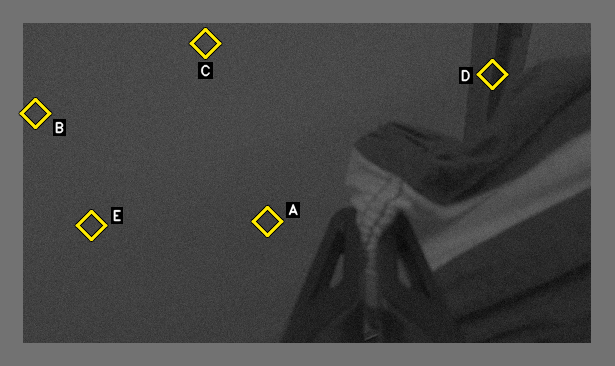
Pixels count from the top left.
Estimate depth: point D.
About 449 millimetres.

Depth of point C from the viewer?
About 349 millimetres.

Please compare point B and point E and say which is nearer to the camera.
Going with point B.

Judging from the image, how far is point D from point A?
It's about 255 millimetres.

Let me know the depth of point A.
Roughly 477 millimetres from the viewpoint.

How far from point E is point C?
Best guess: 179 millimetres.

